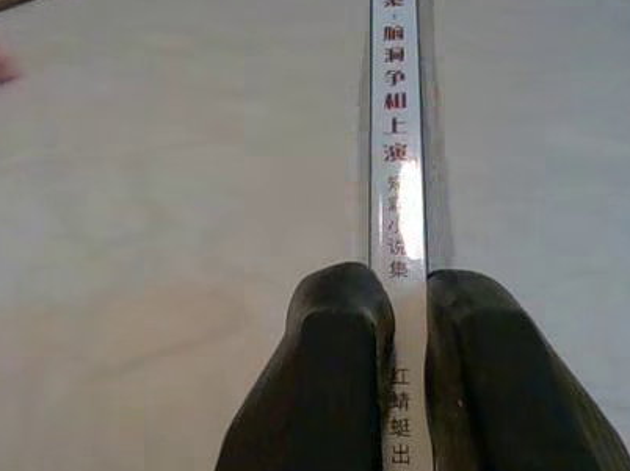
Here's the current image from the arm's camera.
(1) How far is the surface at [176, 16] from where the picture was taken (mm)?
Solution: 805 mm
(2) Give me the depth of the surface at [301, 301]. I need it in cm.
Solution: 9.0 cm
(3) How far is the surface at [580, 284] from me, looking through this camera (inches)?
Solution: 15.8 in
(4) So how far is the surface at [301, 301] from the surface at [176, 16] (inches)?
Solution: 31.0 in
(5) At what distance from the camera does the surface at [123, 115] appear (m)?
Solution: 0.578 m
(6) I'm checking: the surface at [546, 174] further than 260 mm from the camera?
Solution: yes
